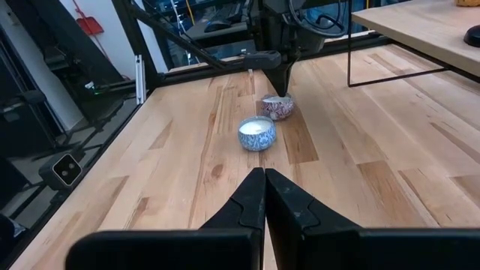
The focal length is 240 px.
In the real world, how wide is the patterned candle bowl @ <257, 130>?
60 millimeters, roughly.
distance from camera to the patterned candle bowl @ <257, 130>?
The depth is 400 millimeters.
